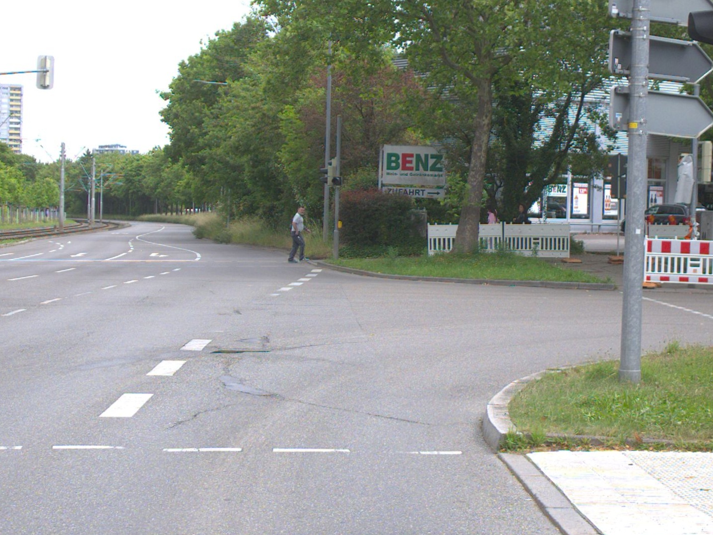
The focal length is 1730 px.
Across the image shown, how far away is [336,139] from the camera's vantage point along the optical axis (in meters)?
63.6

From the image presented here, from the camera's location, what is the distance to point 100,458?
10.8 meters

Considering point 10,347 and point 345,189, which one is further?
point 345,189

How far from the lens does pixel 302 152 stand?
59888 mm

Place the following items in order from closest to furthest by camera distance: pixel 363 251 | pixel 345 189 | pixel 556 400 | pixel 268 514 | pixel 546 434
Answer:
pixel 268 514 < pixel 546 434 < pixel 556 400 < pixel 363 251 < pixel 345 189

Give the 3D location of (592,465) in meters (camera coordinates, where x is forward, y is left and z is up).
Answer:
(10.65, -1.45, -1.21)

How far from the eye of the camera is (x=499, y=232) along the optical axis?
162 ft

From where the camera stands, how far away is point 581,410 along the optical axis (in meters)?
12.4

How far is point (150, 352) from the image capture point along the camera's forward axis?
1801 centimetres

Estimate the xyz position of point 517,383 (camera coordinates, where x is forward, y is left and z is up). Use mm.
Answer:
(15624, -1448, -1043)

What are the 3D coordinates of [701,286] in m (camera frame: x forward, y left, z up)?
(37.32, -7.43, -0.41)

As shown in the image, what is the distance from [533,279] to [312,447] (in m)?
27.2

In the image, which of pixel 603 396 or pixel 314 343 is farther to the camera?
pixel 314 343

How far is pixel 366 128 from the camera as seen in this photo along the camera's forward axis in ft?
195

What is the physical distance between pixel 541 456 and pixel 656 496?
5.22 feet

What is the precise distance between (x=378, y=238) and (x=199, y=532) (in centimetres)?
4515

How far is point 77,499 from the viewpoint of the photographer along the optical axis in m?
9.31

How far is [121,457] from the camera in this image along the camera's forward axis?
35.6ft

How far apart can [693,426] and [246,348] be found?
8.15 meters

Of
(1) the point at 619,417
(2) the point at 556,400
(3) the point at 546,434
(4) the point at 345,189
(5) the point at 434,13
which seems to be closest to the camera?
(3) the point at 546,434

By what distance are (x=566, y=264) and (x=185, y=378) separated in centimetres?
2939

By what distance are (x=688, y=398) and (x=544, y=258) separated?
106ft

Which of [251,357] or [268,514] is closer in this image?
[268,514]
